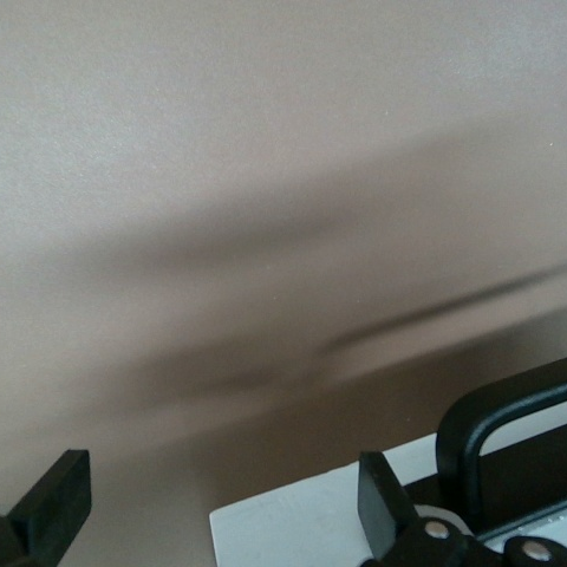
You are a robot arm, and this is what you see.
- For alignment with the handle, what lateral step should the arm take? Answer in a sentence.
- The TCP must translate sideways to align with the handle, by 3.8 inches right.
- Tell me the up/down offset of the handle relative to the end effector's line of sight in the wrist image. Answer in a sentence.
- To bring the jaws onto the handle vertically in the wrist view, the gripper should travel 1.3 inches up.
